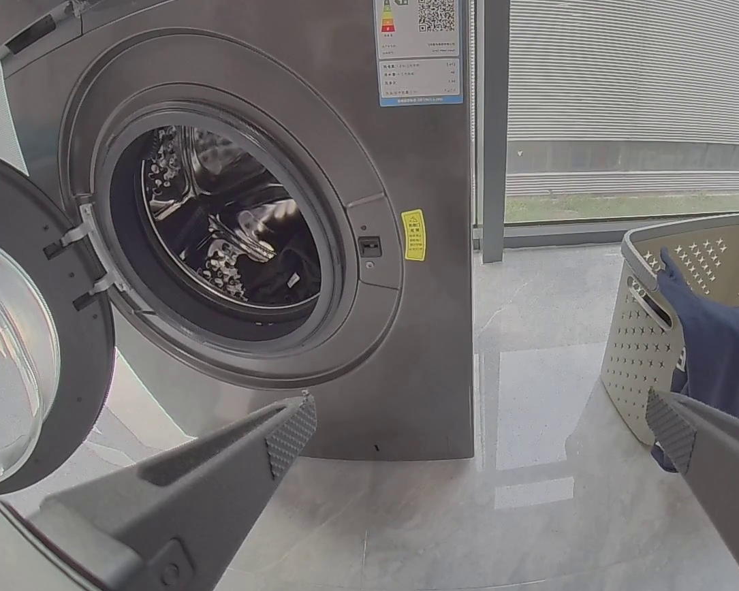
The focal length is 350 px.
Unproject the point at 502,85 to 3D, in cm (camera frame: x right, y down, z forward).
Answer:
(31.0, -51.9, 72.9)

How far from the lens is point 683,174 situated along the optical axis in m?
0.896

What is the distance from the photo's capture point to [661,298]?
381mm

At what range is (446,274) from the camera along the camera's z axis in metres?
0.349

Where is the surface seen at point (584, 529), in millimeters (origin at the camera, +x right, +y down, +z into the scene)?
(311, 402, 464)

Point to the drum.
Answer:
[224, 223]

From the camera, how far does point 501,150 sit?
0.840 metres

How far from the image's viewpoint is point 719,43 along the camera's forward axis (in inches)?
22.46

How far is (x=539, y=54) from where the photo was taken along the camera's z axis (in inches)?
30.51

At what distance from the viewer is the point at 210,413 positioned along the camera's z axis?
2.107 feet

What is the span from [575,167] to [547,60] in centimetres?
37.7

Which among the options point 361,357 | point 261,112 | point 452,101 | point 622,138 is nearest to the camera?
point 452,101

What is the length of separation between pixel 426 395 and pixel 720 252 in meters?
0.662

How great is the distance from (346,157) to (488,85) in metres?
0.664

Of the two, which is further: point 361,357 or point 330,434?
point 330,434

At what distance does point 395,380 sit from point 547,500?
1.158ft

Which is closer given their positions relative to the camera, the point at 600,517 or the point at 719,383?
the point at 719,383

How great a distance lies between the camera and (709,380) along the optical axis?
299mm
